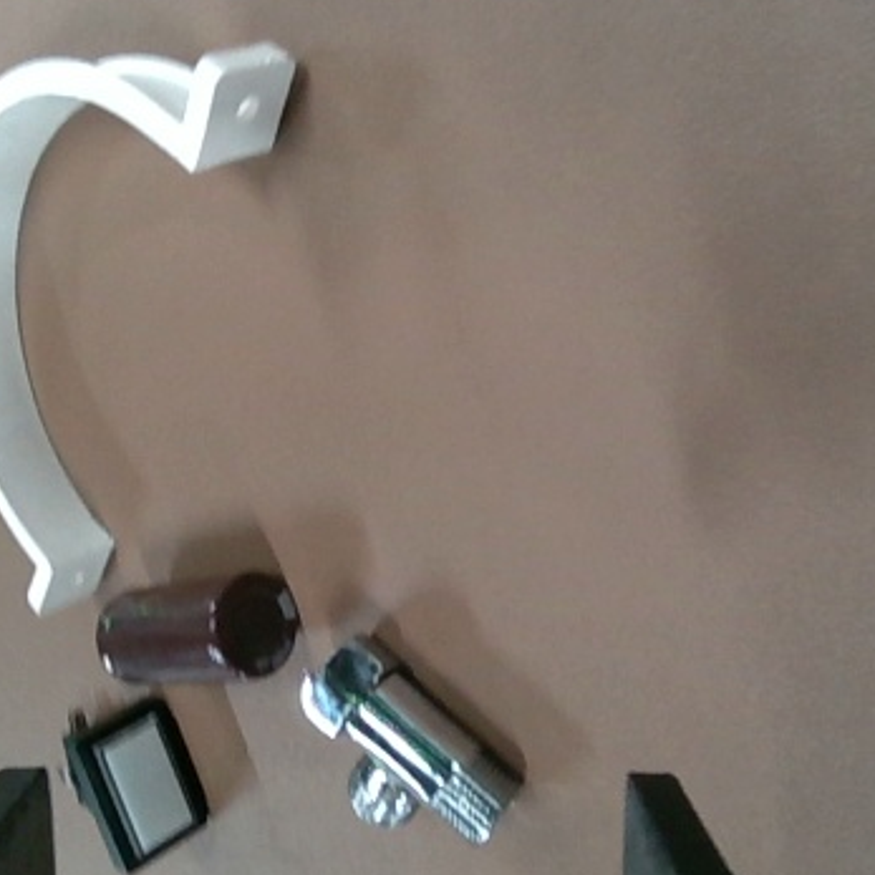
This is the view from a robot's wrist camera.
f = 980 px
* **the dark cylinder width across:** 2.8 centimeters
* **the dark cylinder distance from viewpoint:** 26.1 centimeters
